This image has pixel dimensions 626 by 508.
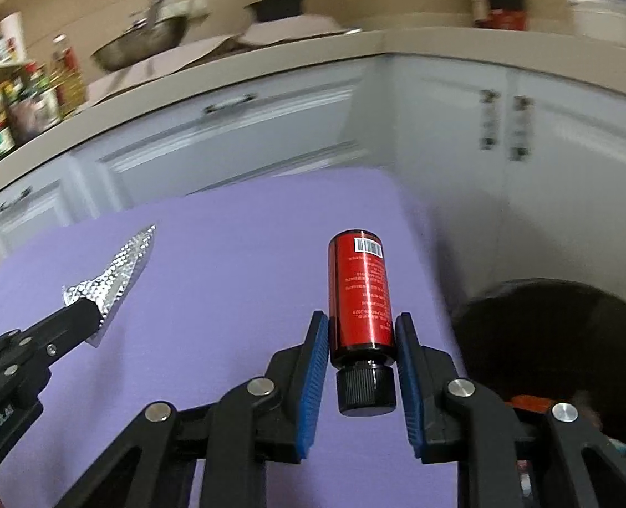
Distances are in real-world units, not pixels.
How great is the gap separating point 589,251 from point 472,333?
316 mm

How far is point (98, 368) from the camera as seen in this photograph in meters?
0.236

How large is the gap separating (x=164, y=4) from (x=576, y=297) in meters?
1.317

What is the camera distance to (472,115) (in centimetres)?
57.1

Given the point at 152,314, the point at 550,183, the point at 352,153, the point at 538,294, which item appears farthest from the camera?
the point at 352,153

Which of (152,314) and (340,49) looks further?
(340,49)

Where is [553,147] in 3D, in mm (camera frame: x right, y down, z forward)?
(376, -169, 425)

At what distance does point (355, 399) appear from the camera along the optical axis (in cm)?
10.1

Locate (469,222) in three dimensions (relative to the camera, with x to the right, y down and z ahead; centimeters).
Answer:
(35.1, -7.0, 71.3)

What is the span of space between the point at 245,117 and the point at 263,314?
600 millimetres

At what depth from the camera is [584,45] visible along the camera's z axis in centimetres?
27.2

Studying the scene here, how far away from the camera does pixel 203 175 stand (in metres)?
0.759

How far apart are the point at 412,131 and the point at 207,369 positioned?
2.472 ft

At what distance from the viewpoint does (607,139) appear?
32.1 centimetres

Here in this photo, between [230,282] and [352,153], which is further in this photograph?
[352,153]

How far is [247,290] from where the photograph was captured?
28.2cm

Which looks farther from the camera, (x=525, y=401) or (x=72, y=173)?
(x=72, y=173)

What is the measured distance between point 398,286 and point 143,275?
0.847 ft

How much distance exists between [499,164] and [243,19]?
1042 millimetres

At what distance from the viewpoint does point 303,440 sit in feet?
0.227

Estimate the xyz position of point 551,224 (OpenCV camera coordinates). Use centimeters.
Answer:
(41.0, -4.9, 48.6)

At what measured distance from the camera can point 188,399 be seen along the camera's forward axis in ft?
0.662

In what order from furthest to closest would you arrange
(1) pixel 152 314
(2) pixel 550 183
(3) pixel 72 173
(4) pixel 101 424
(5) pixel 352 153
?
(5) pixel 352 153 → (3) pixel 72 173 → (2) pixel 550 183 → (1) pixel 152 314 → (4) pixel 101 424
